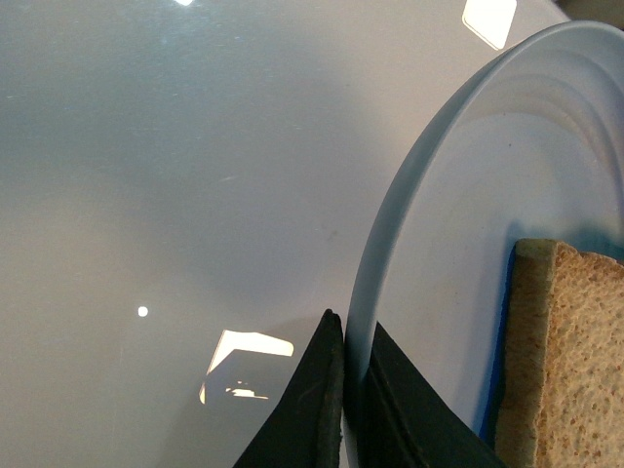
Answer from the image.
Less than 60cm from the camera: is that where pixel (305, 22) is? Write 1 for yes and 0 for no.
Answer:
1
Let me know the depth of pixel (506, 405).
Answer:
around 13.7cm
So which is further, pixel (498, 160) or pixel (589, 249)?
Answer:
pixel (589, 249)
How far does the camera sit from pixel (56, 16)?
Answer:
around 23.5cm
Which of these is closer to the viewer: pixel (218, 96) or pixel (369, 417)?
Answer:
pixel (369, 417)
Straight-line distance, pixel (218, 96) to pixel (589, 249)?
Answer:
around 24.2cm
